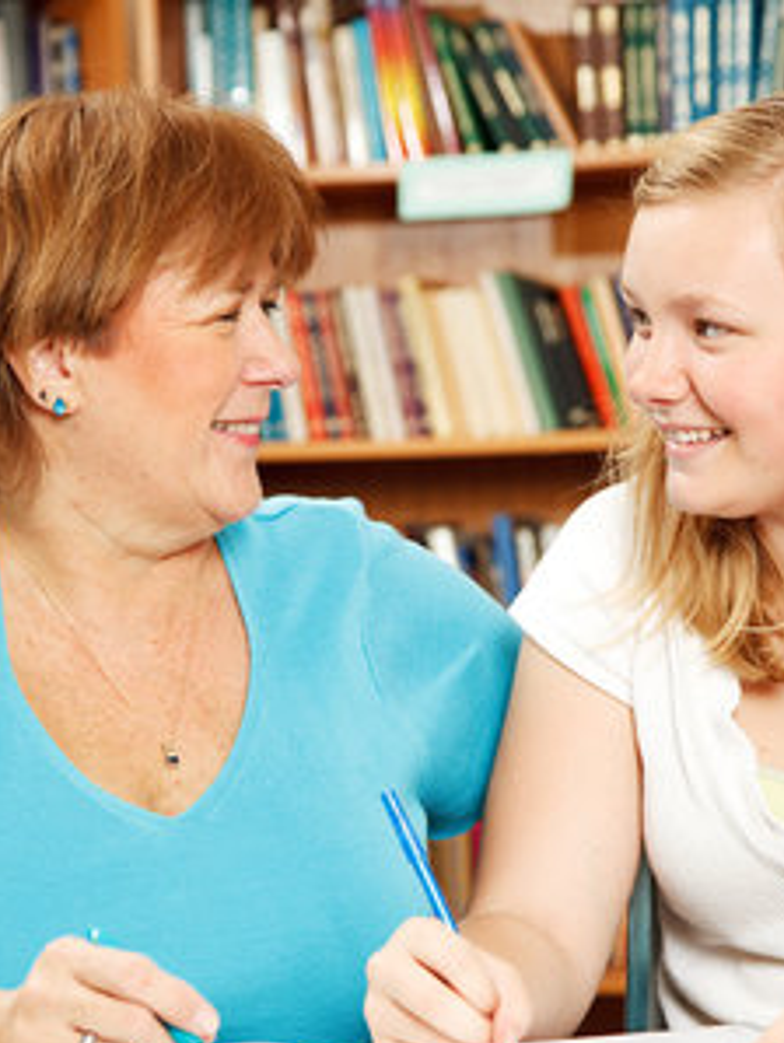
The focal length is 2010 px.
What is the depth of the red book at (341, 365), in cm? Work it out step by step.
Edges: (322, 291), (349, 439)
Actual size ≈ 24.0 cm
Apparent size = √((349 - 322)² + (439 - 291)²) = 150 px
Distance from the camera = focal length × actual size / apparent size = 2010 × 24.0 / 150 = 321.6 cm
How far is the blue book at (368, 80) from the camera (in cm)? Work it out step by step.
Edges: (359, 17), (381, 162)
Actual size ≈ 23.2 cm
Apparent size = √((381 - 359)² + (162 - 17)²) = 147 px
Distance from the camera = focal length × actual size / apparent size = 2010 × 23.2 / 147 = 317.2 cm
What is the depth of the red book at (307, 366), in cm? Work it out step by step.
Edges: (295, 293), (315, 440)
Actual size ≈ 23.6 cm
Apparent size = √((315 - 295)² + (440 - 293)²) = 148 px
Distance from the camera = focal length × actual size / apparent size = 2010 × 23.6 / 148 = 320.5 cm
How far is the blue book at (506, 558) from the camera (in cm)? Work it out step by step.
Edges: (500, 513), (510, 602)
Actual size ≈ 14.4 cm
Apparent size = √((510 - 500)² + (602 - 513)²) = 90 px
Distance from the camera = focal length × actual size / apparent size = 2010 × 14.4 / 90 = 321.6 cm
